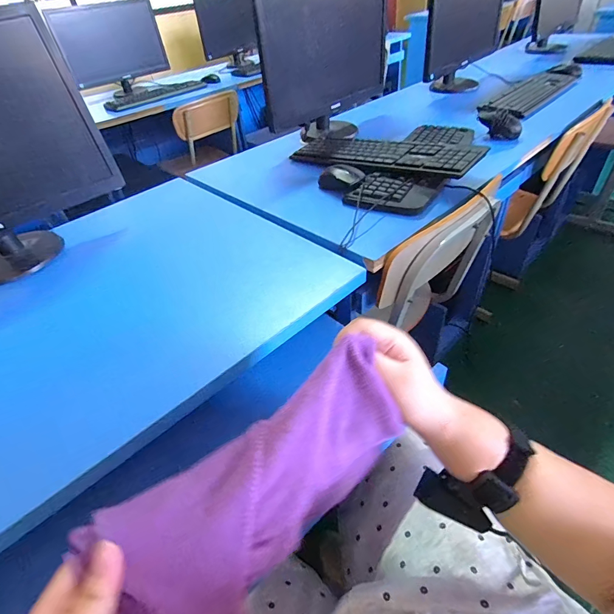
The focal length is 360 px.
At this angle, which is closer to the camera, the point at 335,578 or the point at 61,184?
the point at 335,578

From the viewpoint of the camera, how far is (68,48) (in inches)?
57.50

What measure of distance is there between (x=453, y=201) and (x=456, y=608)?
23.43 inches

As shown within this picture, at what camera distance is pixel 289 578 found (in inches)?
18.03

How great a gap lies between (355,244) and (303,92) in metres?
0.514

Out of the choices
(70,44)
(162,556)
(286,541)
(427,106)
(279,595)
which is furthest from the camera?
(70,44)

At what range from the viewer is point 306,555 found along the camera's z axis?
513mm

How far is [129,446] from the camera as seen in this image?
1.304 feet

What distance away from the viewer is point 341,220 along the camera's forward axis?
64.0cm

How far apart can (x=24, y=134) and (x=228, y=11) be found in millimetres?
1590

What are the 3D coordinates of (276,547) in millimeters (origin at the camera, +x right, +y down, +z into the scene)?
(-21, 162, 243)

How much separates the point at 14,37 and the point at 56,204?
0.243 metres

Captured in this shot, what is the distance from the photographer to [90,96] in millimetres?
1655

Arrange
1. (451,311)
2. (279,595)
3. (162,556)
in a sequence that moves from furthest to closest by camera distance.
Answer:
(451,311)
(279,595)
(162,556)

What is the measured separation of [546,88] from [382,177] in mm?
786

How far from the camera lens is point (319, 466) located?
0.273 meters

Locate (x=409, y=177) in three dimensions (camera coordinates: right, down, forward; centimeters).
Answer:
(19.9, -25.2, 70.3)

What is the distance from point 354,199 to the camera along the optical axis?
2.209 ft

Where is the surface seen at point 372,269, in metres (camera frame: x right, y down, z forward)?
(0.103, -0.060, 0.566)

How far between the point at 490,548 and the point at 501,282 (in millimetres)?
1278

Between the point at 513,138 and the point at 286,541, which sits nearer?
the point at 286,541

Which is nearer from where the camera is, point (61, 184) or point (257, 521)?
point (257, 521)

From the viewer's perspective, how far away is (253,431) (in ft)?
0.886
